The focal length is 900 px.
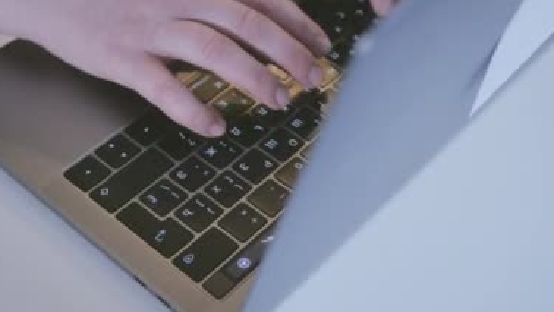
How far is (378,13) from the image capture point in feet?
1.94

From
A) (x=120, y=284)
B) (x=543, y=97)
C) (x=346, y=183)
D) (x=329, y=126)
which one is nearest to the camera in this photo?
(x=329, y=126)

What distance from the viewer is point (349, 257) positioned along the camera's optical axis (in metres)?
0.48

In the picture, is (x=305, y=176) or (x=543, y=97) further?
(x=543, y=97)

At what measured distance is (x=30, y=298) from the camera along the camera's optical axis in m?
0.45

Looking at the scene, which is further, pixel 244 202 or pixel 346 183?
pixel 244 202

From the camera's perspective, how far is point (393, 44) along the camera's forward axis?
276 mm

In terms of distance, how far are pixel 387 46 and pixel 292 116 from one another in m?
0.26

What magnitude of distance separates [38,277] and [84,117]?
0.11 meters

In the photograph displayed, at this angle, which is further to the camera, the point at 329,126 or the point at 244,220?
the point at 244,220

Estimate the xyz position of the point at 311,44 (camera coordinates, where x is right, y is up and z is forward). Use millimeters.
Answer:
(21, 68, 549)

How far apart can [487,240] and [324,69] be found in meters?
0.15

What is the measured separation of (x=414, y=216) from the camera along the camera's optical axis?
508mm

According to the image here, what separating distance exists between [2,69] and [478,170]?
0.97 ft

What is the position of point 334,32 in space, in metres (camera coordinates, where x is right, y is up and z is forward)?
(0.04, 0.08, 0.59)

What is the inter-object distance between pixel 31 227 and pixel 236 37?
156 millimetres

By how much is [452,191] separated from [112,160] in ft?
0.64

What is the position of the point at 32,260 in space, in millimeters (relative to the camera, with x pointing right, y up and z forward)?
(-125, -53, 467)

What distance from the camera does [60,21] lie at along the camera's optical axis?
21.0 inches

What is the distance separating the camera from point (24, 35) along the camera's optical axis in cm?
55

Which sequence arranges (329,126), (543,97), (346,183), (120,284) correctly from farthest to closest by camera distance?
(543,97) > (120,284) > (346,183) > (329,126)

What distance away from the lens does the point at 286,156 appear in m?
0.51

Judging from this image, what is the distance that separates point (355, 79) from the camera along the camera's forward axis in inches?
10.7
